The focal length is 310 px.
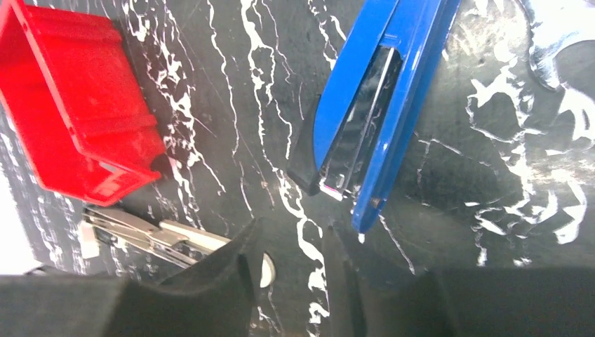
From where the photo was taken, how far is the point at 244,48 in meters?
0.23

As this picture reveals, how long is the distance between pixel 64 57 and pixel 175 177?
0.14 metres

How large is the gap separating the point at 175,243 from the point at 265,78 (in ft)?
0.63

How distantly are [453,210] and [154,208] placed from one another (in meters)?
0.31

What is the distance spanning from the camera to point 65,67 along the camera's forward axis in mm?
251

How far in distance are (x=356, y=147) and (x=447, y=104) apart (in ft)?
0.18

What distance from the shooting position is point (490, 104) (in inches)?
6.26

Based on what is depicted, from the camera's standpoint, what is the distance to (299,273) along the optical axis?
260 millimetres

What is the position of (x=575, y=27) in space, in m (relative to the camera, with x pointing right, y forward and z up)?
(0.124, 0.135, 0.064)

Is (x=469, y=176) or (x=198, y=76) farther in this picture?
(x=198, y=76)

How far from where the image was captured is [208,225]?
308 millimetres

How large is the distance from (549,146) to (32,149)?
0.43m

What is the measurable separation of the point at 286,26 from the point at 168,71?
134mm

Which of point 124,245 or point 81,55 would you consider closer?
point 81,55

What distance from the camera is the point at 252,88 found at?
0.24 meters

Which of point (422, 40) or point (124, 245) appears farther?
point (124, 245)

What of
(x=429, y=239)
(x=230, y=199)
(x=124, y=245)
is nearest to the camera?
(x=429, y=239)

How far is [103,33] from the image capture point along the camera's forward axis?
0.28 metres

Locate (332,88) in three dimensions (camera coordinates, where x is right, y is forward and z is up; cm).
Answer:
(2.0, 17.4, 4.7)

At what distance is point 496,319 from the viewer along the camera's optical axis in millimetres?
35

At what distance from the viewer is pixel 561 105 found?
0.14 m

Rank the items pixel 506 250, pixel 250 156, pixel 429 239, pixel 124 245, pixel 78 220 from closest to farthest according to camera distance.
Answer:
1. pixel 506 250
2. pixel 429 239
3. pixel 250 156
4. pixel 124 245
5. pixel 78 220

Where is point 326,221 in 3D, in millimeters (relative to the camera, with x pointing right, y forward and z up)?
(22, 232, -38)
